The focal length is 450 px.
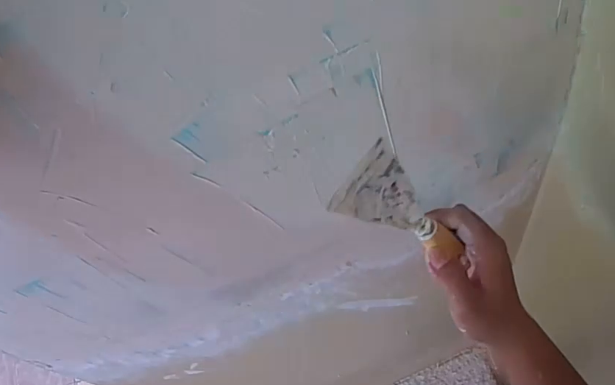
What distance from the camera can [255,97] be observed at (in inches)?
11.05

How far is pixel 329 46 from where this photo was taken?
26.7cm

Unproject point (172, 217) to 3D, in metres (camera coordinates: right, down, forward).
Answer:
(-0.105, 0.019, 0.342)

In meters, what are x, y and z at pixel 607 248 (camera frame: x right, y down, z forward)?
(0.345, 0.068, 0.435)

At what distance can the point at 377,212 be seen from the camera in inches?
12.04

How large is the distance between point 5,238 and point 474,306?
0.370 meters

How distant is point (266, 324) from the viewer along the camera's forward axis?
1.869ft

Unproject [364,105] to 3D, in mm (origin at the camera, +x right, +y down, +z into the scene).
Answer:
(41, -63, 320)

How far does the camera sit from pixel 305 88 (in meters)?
0.289

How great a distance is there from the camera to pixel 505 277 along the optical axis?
344mm

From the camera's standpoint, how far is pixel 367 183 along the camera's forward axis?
292 mm

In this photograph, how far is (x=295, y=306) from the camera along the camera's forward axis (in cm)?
55.5

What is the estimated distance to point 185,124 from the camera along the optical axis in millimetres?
277
